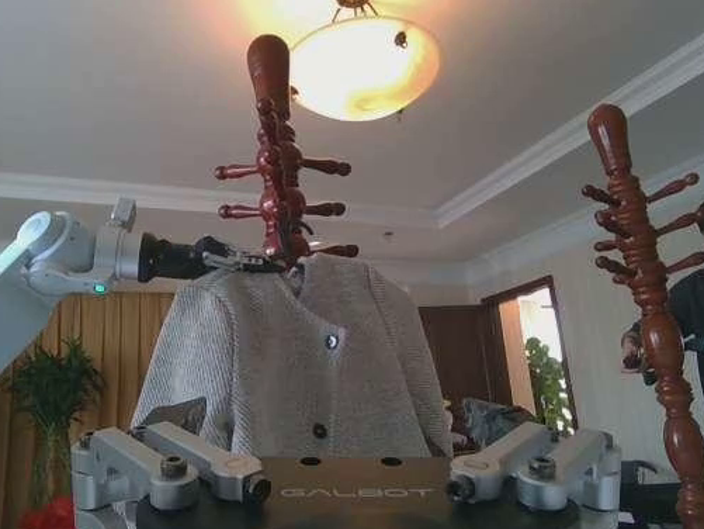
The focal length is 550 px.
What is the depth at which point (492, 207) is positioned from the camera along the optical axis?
167.30 inches

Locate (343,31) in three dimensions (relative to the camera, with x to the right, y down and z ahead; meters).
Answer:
(-0.029, -0.747, 1.791)

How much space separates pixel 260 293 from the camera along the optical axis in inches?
28.66

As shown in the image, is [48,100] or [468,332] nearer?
[48,100]

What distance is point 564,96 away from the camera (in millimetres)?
3045

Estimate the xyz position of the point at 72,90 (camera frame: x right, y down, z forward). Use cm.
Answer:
(-133.6, -83.2, 255.3)

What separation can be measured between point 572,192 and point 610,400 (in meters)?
1.595

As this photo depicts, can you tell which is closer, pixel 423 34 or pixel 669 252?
pixel 423 34

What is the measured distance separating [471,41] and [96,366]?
12.895 ft

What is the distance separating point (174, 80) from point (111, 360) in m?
2.998

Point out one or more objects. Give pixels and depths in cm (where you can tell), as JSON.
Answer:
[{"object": "glowing domed glass ceiling lamp", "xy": [361, 66]}, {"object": "turned red-brown wooden coat stand", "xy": [278, 151], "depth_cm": 99.7}]

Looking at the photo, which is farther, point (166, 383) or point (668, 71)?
point (668, 71)

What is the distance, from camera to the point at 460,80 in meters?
2.808

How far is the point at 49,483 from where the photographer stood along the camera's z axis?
4036mm

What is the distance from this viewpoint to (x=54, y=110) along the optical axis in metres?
2.683

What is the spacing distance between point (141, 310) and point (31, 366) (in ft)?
3.614

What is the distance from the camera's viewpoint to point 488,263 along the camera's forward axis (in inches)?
219.92

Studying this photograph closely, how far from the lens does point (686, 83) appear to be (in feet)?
9.159
